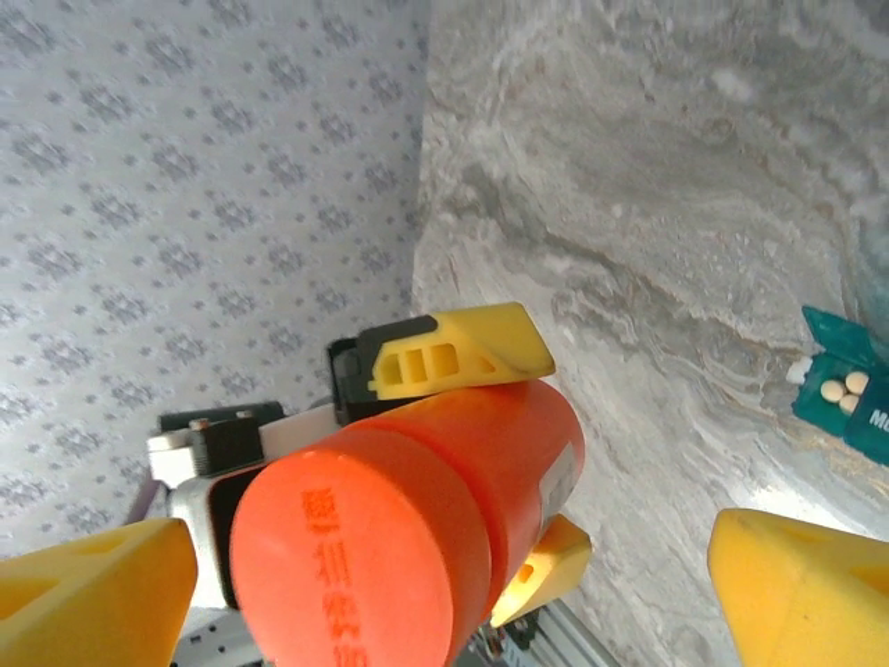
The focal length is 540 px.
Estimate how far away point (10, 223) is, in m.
0.58
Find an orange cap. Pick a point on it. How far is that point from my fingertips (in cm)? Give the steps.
Where the fingertips would meet: at (452, 539), depth: about 9.3 cm
Orange cap: at (363, 552), depth: about 9.4 cm
Ahead = object depth - fingertip depth = 9.4 - 9.3 = 0.1 cm
Right of the fingertips: about -1.6 cm
Down from the fingertips: about 0.3 cm
Distance = sqrt(ahead^2 + right^2 + down^2) = sqrt(0.1^2 + (-1.6)^2 + 0.3^2) = 1.6 cm
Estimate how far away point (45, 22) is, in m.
0.55
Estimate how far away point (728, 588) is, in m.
0.09
